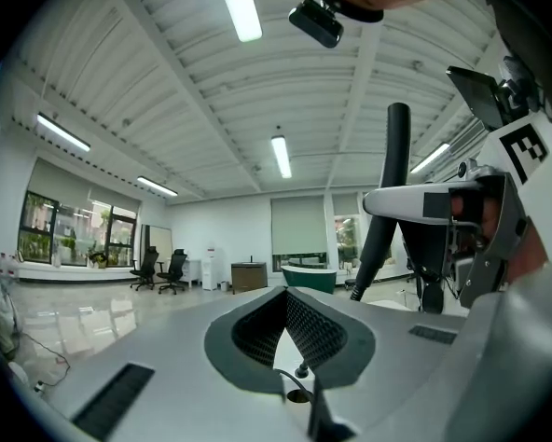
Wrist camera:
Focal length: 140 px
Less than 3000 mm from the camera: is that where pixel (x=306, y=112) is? yes
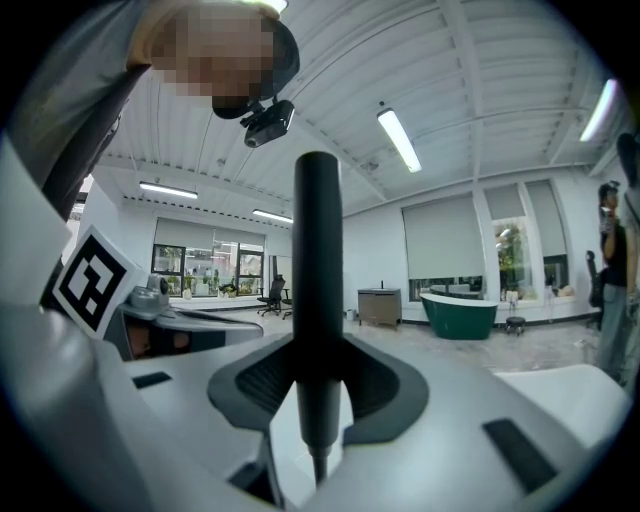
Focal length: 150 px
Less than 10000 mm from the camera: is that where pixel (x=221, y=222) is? yes
